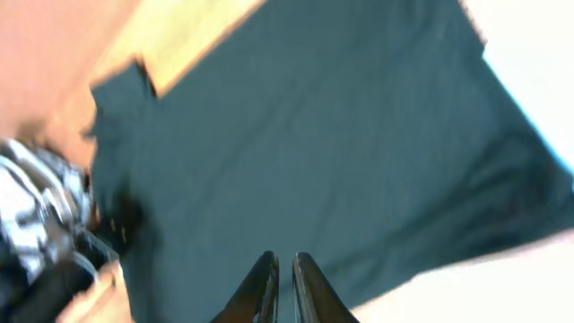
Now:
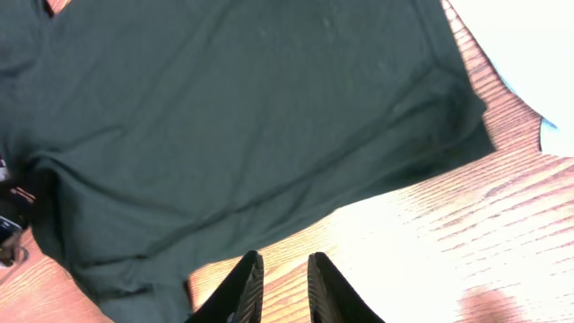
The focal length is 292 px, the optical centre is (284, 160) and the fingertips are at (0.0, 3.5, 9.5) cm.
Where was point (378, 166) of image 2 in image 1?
[461, 232]
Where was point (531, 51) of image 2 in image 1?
out of view
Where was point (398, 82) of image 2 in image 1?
[471, 153]
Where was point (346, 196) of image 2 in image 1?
[430, 260]
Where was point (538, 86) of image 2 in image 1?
out of view
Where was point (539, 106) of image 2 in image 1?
out of view
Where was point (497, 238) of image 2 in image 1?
out of view
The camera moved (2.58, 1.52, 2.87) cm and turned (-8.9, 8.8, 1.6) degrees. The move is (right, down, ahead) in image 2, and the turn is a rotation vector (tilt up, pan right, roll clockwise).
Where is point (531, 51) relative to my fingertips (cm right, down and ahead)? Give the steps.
Match in image 1: out of view, so can't triangulate
Estimated depth: about 20.1 cm
Right of the camera: about 17.2 cm
Down from the camera: about -7.6 cm
Offset = (right, down, depth) - fingertips = (17.2, -7.6, 20.1) - (0.0, 3.5, 9.5) = (17.2, -11.1, 10.6) cm
Would closing now pinch that exact spot? no
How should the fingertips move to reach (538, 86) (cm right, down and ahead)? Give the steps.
Match in image 1: out of view, so can't triangulate
Estimated depth: about 20.0 cm
Right of the camera: about 17.6 cm
Down from the camera: about -5.1 cm
Offset = (right, down, depth) - fingertips = (17.6, -5.1, 20.0) - (0.0, 3.5, 9.5) = (17.6, -8.6, 10.5) cm
Would closing now pinch that exact spot? no
